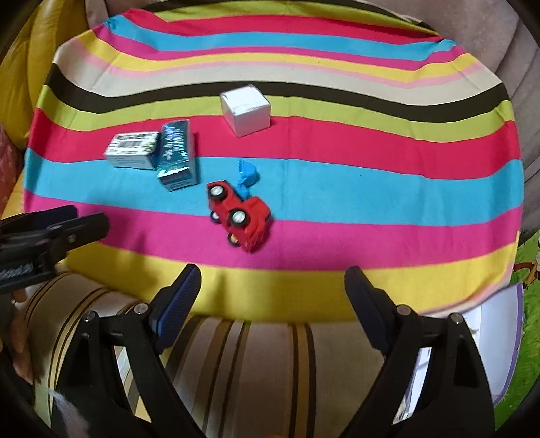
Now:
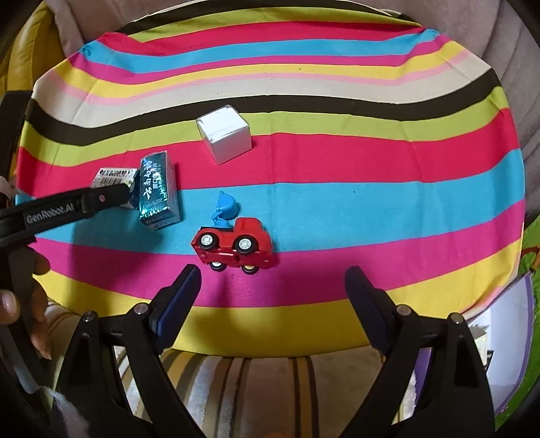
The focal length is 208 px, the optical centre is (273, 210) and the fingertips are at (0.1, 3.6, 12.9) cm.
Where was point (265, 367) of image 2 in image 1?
[264, 331]
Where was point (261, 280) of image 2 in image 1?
[267, 245]
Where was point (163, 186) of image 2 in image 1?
[184, 149]
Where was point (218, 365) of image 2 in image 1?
[217, 326]
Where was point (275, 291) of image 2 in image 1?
[280, 257]
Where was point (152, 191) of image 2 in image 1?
[173, 152]
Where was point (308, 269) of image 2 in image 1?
[313, 239]
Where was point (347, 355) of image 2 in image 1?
[346, 327]
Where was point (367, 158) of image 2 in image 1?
[375, 148]
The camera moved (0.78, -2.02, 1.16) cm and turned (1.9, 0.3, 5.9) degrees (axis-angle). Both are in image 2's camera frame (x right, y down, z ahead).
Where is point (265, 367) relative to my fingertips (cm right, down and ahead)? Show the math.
Same point in image 1: (264, 331)
Lens distortion: too large to triangulate
Depth by eye ≈ 11.1 cm
Right of the camera ≈ -0.6 cm
Down from the camera ≈ 10.7 cm
Offset = (right, down, depth) − fingertips = (-0.6, 10.7, 11.1) − (0.1, 3.6, 12.9) = (-0.7, 7.1, -1.8) cm
Between the fingers? no
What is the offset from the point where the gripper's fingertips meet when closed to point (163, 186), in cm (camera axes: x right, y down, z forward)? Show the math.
Same point in image 1: (184, 149)
Lens distortion: too large to triangulate
Depth by eye ≈ 15.9 cm
Right of the camera ≈ -9.3 cm
Down from the camera ≈ -2.0 cm
Offset = (right, down, depth) − fingertips = (-9.3, -2.0, 15.9) − (0.1, 3.6, 12.9) = (-9.4, -5.6, 3.0) cm
Between the fingers? no
